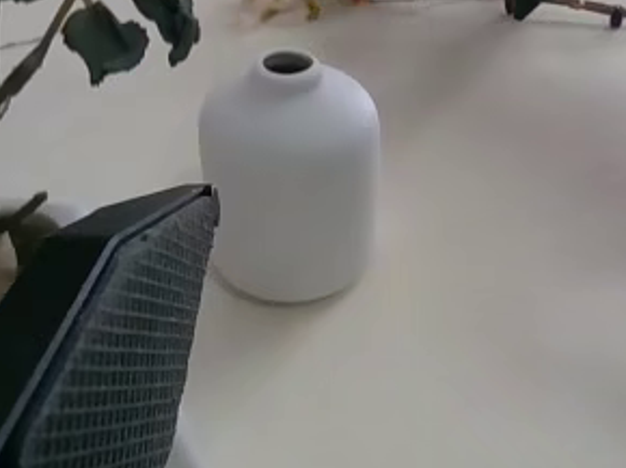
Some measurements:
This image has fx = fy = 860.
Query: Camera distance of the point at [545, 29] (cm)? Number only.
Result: 57.6
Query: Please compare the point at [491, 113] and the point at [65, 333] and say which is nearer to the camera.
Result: point at [65, 333]
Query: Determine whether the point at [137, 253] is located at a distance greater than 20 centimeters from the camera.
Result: No
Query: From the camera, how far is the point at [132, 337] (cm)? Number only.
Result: 8.0
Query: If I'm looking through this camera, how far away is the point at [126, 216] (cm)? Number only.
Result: 9.1
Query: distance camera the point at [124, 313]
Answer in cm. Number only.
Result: 7.8
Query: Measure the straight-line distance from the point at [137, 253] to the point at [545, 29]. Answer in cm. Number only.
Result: 54.5
